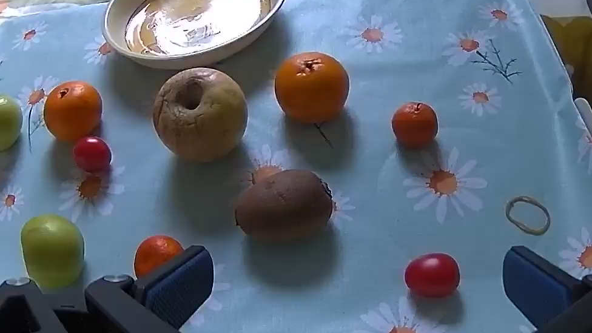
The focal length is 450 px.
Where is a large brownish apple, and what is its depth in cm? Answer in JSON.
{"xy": [199, 108], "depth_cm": 30.8}
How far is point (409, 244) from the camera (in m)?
0.31
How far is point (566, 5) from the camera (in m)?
0.74
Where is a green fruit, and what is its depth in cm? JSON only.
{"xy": [51, 239], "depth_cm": 25.1}
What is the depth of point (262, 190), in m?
0.29
